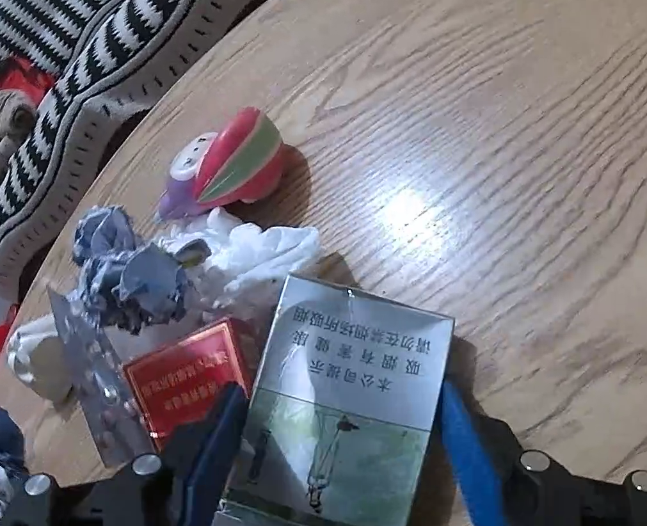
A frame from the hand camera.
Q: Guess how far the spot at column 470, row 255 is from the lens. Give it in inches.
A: around 5.5 in
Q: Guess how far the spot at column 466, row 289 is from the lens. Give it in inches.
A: around 5.4 in
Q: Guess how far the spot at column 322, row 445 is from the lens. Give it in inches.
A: around 4.1 in
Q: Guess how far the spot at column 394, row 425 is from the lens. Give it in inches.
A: around 4.1 in
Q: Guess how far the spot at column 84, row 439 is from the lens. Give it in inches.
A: around 9.4 in
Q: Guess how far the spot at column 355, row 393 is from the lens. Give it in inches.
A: around 4.2 in
